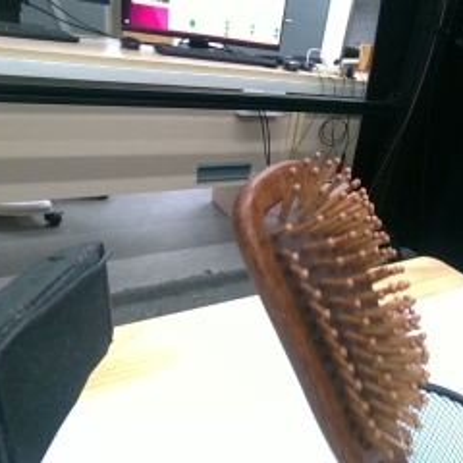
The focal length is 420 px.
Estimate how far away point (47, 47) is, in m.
1.110
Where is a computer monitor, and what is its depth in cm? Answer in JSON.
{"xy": [244, 24], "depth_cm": 157.5}
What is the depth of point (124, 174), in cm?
132.6
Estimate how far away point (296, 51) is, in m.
1.742
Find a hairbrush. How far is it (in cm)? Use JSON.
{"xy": [311, 238], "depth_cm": 14.7}
